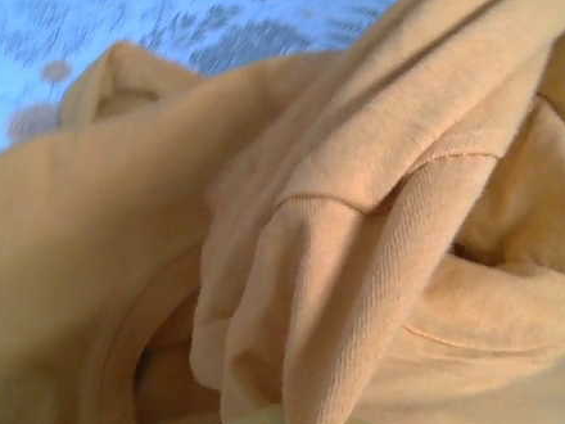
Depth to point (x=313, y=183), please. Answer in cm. Approximately 8.5 cm.
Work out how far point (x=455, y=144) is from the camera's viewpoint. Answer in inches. Approximately 3.3 in.
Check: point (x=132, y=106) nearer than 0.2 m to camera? No.
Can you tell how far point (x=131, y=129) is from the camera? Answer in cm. Approximately 20.8 cm.
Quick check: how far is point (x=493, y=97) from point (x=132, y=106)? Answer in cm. Approximately 28.1 cm.
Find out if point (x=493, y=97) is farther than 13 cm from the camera No.
